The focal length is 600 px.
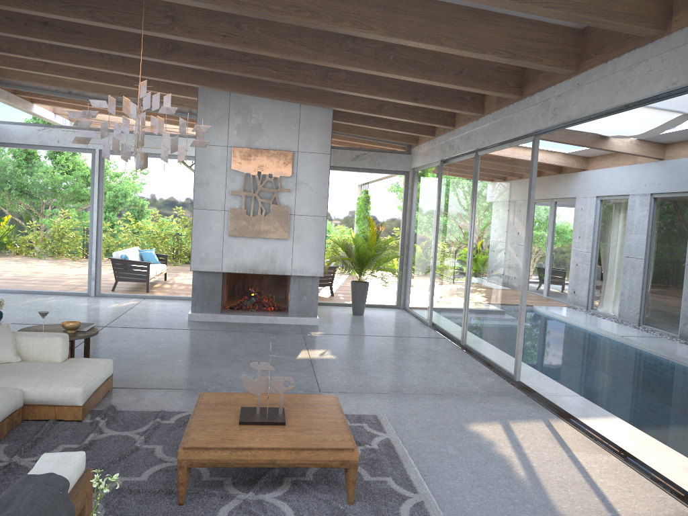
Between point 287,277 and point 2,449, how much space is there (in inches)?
264

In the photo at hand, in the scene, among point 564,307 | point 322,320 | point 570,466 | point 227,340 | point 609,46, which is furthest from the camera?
point 564,307

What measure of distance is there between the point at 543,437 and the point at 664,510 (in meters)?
1.24

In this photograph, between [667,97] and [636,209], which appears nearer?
[667,97]

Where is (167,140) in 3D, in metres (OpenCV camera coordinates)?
(-1.06, -0.71, 3.59)

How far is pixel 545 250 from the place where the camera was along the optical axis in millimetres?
15116

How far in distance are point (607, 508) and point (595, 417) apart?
1953 millimetres

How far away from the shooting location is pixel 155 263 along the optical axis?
11.1m

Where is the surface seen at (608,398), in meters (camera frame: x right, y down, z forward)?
(2.86, 1.52, 6.45)

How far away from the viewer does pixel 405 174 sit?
11529mm

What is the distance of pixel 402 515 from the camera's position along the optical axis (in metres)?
3.45

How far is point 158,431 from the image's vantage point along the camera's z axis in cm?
453

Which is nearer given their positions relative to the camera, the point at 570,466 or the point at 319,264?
the point at 570,466

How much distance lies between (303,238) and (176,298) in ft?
10.9

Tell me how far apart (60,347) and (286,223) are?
14.5 feet

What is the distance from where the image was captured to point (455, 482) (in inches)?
156

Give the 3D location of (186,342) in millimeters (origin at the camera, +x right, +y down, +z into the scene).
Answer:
(-2011, 1085, 7605)

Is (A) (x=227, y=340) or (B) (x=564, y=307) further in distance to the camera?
(B) (x=564, y=307)

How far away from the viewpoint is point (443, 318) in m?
9.43

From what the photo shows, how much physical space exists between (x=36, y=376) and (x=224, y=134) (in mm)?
5144

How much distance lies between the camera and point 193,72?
8281 mm

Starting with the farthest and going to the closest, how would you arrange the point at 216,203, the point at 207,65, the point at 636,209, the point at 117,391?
the point at 636,209 → the point at 216,203 → the point at 207,65 → the point at 117,391

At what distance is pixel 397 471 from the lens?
407 centimetres
